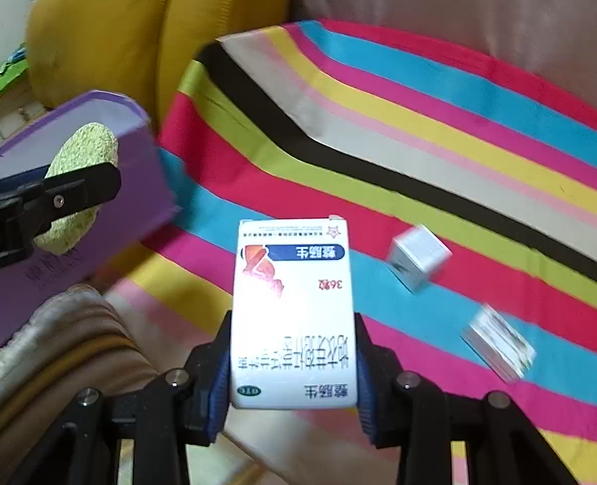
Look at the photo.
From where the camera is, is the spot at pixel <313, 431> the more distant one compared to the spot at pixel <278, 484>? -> Yes
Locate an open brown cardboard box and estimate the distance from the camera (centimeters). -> I can't tell, because I don't see any open brown cardboard box.
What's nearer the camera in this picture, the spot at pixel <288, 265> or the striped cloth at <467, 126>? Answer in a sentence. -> The spot at pixel <288, 265> is in front.
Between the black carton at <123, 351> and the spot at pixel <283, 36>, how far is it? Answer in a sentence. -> I can't answer that: there isn't a black carton in the photo.
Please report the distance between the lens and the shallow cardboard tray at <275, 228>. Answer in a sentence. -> This image doesn't seem to have a shallow cardboard tray in it.
